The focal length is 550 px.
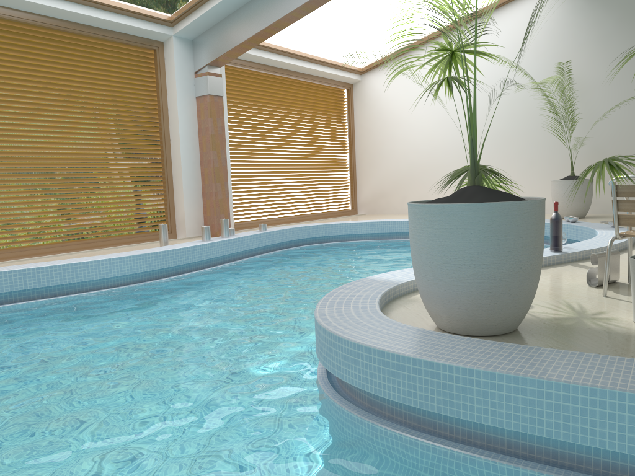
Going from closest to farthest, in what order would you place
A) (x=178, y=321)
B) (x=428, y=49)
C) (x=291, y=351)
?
(x=291, y=351), (x=178, y=321), (x=428, y=49)

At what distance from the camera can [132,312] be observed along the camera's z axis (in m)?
4.66

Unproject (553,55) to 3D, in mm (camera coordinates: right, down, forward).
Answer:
(4322, -3345, 10074)

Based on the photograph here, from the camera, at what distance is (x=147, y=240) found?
26.9ft

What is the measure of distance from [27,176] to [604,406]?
7139 millimetres

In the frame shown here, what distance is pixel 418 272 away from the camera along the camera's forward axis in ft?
8.87

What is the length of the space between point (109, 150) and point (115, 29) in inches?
65.8

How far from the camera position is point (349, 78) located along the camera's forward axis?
12.2 m

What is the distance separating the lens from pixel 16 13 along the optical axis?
260 inches

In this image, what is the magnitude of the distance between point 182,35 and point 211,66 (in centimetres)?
61

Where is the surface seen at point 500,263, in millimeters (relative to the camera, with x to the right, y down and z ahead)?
(817, 115, 2459)

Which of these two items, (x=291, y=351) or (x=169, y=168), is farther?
(x=169, y=168)

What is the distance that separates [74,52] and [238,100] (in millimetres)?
3173

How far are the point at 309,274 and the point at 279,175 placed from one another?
5.06 m

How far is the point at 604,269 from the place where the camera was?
11.1 ft

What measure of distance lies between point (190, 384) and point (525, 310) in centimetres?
173

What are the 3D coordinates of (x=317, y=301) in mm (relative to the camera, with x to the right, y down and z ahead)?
(3, 553, 4780)

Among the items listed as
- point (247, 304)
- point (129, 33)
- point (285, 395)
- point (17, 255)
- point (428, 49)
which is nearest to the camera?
point (285, 395)

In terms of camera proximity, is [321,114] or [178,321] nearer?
[178,321]

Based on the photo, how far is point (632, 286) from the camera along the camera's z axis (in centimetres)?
273

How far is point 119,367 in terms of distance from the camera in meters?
3.21

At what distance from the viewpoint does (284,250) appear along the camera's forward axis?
8670mm

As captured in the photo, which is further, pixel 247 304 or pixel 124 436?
pixel 247 304
